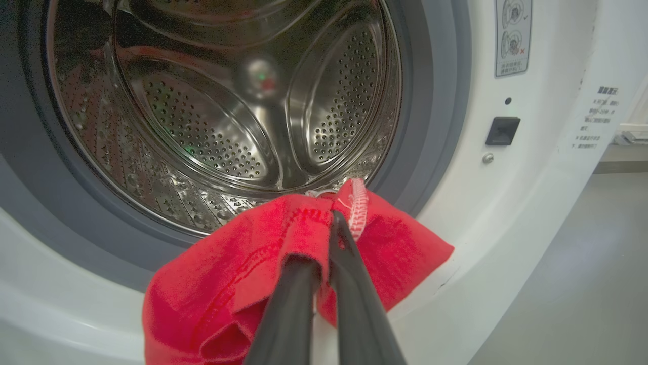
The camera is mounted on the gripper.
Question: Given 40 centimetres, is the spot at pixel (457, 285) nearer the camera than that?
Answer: yes

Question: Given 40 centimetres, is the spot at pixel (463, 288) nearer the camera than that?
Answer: yes

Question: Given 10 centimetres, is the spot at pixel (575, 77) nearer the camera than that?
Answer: no

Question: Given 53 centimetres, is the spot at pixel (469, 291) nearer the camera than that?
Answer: yes

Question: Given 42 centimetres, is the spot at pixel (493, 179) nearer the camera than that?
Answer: yes

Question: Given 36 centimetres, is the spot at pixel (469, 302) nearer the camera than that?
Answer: yes

